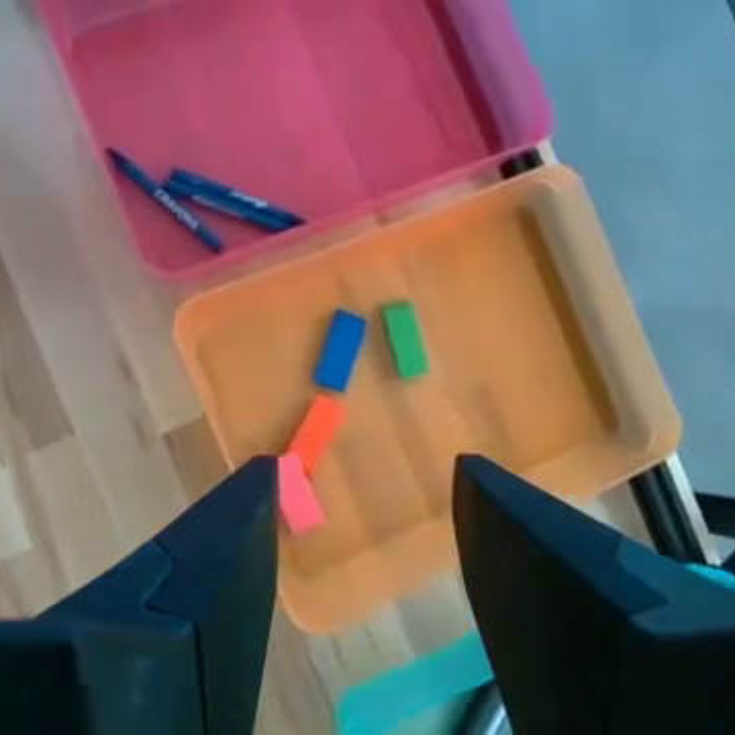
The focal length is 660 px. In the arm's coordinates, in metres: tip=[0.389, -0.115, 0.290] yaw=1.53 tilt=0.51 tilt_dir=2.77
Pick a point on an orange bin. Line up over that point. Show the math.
Orange bin: at (542, 395)
Where the gripper would land: (241, 458)
Gap right in the picture ≈ 0.202 m
Gap up in the picture ≈ 0.043 m
Picture right, in the arm's axes = (cos(yaw), sin(yaw)) = (cos(1.53), sin(1.53)) = (0.041, 0.999)
Picture up, in the arm's axes = (-sin(yaw), cos(yaw)) = (-0.999, 0.041)
Move = gap right × picture right + gap up × picture up = 0.202 × (0.041, 0.999) + 0.043 × (-0.999, 0.041) = (-0.035, 0.204) m
New position = tip + move = (0.389, -0.115) + (-0.035, 0.204) = (0.354, 0.089) m
Length of the move = √((-0.035)² + 0.204²) = 0.207 m
Lined up before the move (within 0.02 m)? 0.207 ≥ 0.02, so no
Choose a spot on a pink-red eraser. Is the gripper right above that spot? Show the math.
Pink-red eraser: at (303, 511)
Where the gripper would land: (241, 458)
Gap right in the picture ≈ 0.037 m
Gap up in the picture ≈ -0.031 m
Picture right, in the arm's axes = (cos(yaw), sin(yaw)) = (cos(1.53), sin(1.53)) = (0.041, 0.999)
Picture up, in the arm's axes = (-sin(yaw), cos(yaw)) = (-0.999, 0.041)
Move = gap right × picture right + gap up × picture up = 0.037 × (0.041, 0.999) + (-0.031) × (-0.999, 0.041) = (0.032, 0.036) m
New position = tip + move = (0.389, -0.115) + (0.032, 0.036) = (0.421, -0.079) m
Length of the move = √(0.032² + 0.036²) = 0.048 m
Lined up (within 0.02 m)? 0.048 ≥ 0.02, so no
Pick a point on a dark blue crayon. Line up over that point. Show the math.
Dark blue crayon: at (225, 205)
Where the gripper would land: (241, 458)
Gap right in the picture ≈ -0.013 m
Gap up in the picture ≈ 0.154 m
Picture right, in the arm's axes = (cos(yaw), sin(yaw)) = (cos(1.53), sin(1.53)) = (0.041, 0.999)
Picture up, in the arm's axes = (-sin(yaw), cos(yaw)) = (-0.999, 0.041)
Move = gap right × picture right + gap up × picture up = -0.013 × (0.041, 0.999) + 0.154 × (-0.999, 0.041) = (-0.154, -0.007) m
New position = tip + move = (0.389, -0.115) + (-0.154, -0.007) = (0.235, -0.122) m
Length of the move = √((-0.154)² + (-0.007)²) = 0.154 m
Lined up before the move (within 0.02 m)? 0.154 ≥ 0.02, so no
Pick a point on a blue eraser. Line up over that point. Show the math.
Blue eraser: at (348, 327)
Where the gripper would land: (241, 458)
Gap right in the picture ≈ 0.065 m
Gap up in the picture ≈ 0.082 m
Picture right, in the arm's axes = (cos(yaw), sin(yaw)) = (cos(1.53), sin(1.53)) = (0.041, 0.999)
Picture up, in the arm's axes = (-sin(yaw), cos(yaw)) = (-0.999, 0.041)
Move = gap right × picture right + gap up × picture up = 0.065 × (0.041, 0.999) + 0.082 × (-0.999, 0.041) = (-0.079, 0.068) m
New position = tip + move = (0.389, -0.115) + (-0.079, 0.068) = (0.310, -0.047) m
Length of the move = √((-0.079)² + 0.068²) = 0.104 m
Lined up before the move (within 0.02 m)? 0.104 ≥ 0.02, so no
